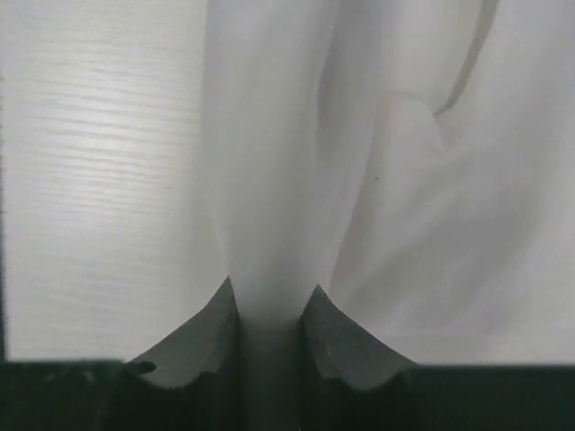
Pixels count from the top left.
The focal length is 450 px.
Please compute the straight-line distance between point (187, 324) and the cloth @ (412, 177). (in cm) approx. 12.1cm
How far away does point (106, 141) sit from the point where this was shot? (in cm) approx. 18.6cm
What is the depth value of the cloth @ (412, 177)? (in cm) approx. 18.6cm
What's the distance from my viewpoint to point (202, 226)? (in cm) approx. 19.6cm
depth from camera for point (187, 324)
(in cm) approx. 9.7cm
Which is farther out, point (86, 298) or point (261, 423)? point (86, 298)
